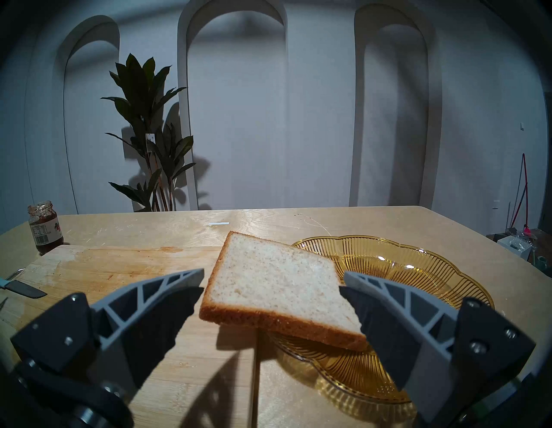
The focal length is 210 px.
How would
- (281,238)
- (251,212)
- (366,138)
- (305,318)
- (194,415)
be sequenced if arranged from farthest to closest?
1. (366,138)
2. (251,212)
3. (281,238)
4. (305,318)
5. (194,415)

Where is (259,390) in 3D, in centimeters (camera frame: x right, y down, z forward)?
(-1.0, 12.0, 12.8)

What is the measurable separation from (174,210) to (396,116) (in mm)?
2043

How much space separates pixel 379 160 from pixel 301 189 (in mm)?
785

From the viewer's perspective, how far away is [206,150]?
1.74 meters

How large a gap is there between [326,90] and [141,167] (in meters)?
1.52

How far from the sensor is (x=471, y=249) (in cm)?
29.5

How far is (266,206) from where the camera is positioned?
1.87m

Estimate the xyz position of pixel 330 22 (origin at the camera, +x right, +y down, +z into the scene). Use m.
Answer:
(0.414, -1.394, 1.302)

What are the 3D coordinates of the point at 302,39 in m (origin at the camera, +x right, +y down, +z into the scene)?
(0.212, -1.248, 1.338)

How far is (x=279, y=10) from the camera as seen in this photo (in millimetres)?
1371

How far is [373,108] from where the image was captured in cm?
167.2

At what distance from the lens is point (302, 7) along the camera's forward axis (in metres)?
1.27

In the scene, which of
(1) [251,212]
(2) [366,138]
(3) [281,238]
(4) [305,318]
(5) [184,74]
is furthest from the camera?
(2) [366,138]

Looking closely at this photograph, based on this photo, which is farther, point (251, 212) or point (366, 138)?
point (366, 138)

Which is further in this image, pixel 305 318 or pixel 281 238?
pixel 281 238

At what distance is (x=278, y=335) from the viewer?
0.467 feet

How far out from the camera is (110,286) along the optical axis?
8.05 inches

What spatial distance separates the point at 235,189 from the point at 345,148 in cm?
96.8

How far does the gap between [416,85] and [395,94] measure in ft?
0.79

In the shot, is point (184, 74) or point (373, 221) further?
point (184, 74)

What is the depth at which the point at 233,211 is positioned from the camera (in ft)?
1.70

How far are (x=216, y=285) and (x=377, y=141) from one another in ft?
6.50
